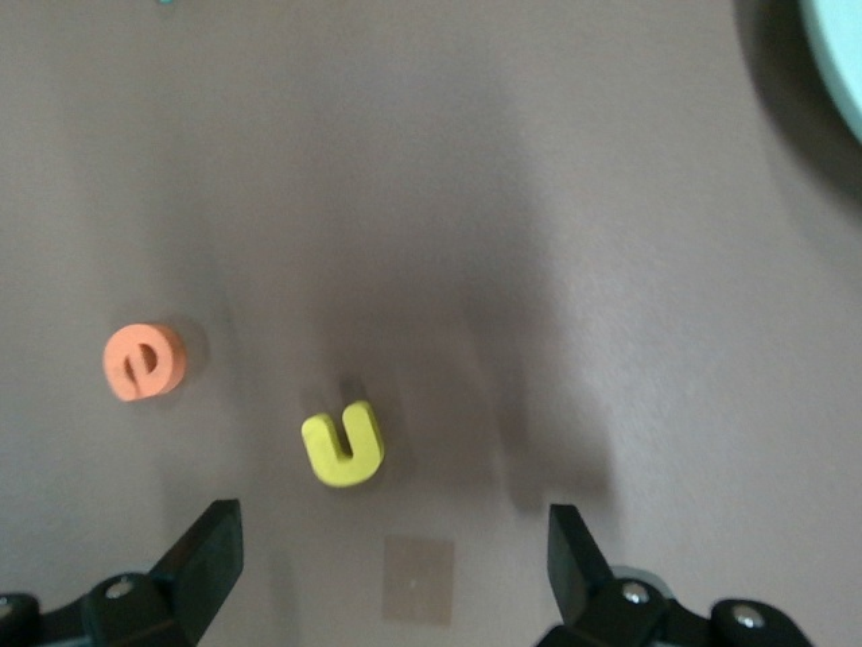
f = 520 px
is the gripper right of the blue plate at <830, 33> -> no
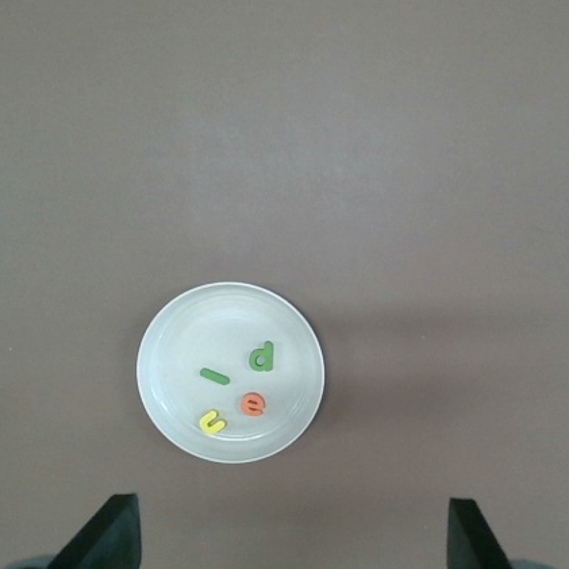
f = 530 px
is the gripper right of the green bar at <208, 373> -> yes
